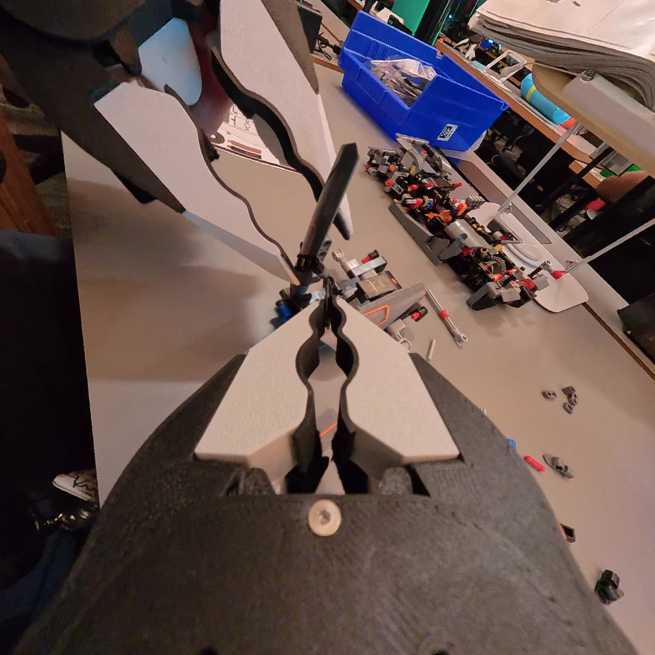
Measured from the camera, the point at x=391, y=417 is 0.073 m away.
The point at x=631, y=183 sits 0.897 m from the camera.
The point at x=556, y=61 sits 0.307 m from the camera.
